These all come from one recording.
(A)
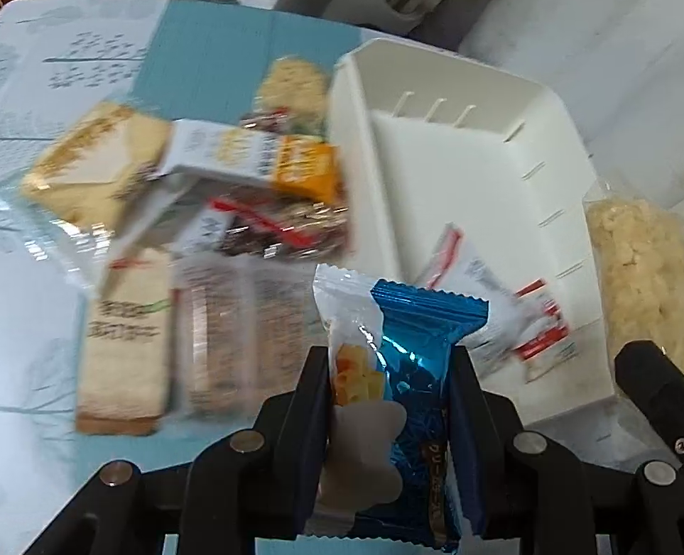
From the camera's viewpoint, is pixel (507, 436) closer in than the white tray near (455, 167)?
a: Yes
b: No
a: Yes
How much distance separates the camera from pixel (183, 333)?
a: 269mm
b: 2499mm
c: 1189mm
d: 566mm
a: 269mm
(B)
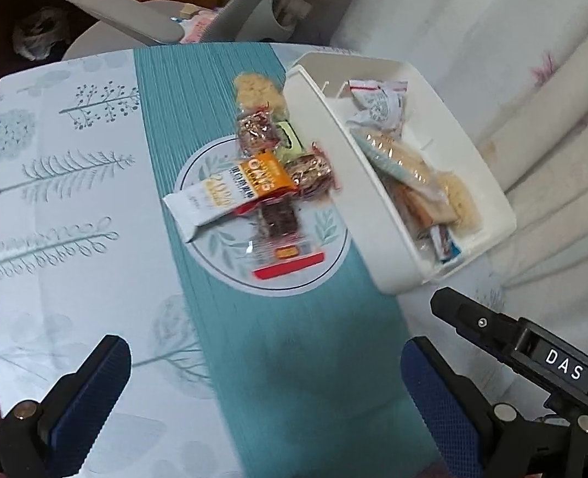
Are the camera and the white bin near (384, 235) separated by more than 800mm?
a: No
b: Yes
a: No
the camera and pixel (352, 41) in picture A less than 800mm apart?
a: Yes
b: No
a: Yes
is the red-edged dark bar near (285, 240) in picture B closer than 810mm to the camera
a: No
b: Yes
b: Yes
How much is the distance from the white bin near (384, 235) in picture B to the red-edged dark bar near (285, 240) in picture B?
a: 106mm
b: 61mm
a: 106mm
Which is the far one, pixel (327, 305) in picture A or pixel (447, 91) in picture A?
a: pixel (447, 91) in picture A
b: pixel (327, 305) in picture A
a: pixel (447, 91) in picture A
